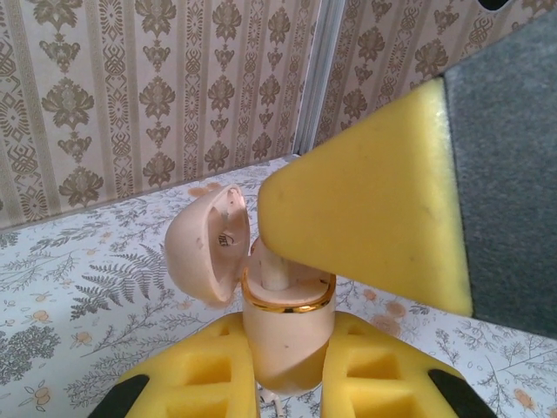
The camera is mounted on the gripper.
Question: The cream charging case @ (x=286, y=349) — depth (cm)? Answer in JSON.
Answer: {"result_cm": 7.1}

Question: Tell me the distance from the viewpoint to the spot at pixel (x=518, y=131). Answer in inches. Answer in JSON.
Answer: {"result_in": 1.8}

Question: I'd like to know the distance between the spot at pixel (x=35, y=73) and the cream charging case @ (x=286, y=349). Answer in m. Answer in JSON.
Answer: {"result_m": 0.542}

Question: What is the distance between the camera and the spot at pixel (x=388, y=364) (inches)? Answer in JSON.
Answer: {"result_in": 2.7}

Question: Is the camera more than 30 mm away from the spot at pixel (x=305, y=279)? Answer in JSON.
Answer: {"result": true}

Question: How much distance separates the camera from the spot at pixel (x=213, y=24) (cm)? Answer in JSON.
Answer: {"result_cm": 60.4}

